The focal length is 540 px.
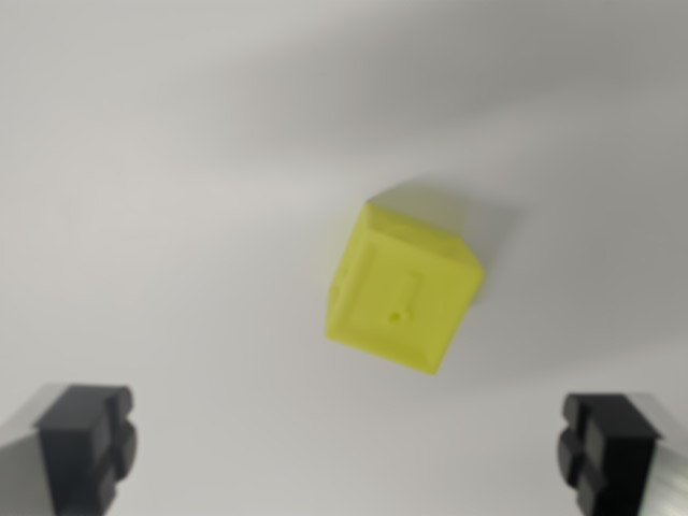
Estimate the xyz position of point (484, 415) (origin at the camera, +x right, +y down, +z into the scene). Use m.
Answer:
(0.076, 0.089, 0.313)

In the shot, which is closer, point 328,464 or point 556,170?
point 556,170

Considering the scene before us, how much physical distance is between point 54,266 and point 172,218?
0.224ft

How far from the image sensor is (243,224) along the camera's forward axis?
277 mm

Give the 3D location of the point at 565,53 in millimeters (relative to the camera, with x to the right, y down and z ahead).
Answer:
(99, -96, 254)

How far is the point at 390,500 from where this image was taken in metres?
0.330

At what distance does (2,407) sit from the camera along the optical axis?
309mm

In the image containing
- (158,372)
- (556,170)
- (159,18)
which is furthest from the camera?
(158,372)

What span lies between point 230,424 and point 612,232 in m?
0.232

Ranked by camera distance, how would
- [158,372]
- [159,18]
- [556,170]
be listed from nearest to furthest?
[159,18] → [556,170] → [158,372]

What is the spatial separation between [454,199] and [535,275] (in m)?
0.061

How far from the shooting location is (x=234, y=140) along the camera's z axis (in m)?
0.265

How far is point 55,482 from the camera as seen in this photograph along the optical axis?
0.309 feet

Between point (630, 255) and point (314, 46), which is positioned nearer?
point (314, 46)

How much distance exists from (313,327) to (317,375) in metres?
0.030

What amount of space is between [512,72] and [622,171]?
75mm

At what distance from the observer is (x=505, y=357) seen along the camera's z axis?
302 millimetres

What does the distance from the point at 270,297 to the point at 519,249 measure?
5.23 inches

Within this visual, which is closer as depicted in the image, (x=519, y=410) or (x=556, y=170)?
(x=556, y=170)

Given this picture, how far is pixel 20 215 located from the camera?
276mm

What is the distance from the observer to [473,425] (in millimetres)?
315

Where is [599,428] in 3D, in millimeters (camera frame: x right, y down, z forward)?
(45, 31, 99)

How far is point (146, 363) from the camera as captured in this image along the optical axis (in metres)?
0.301
